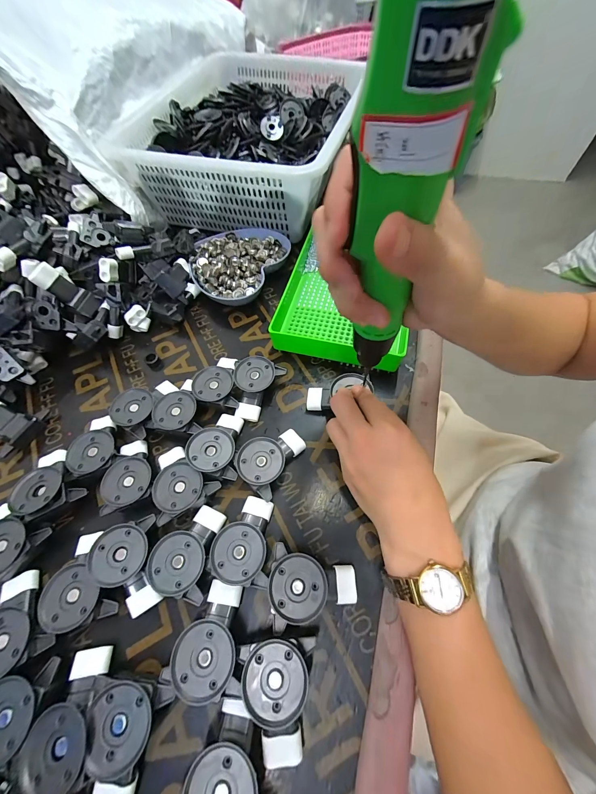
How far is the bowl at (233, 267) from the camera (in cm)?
41.1
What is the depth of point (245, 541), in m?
0.229
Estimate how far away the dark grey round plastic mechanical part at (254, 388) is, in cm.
31.2
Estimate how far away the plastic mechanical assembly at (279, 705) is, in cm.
19.6
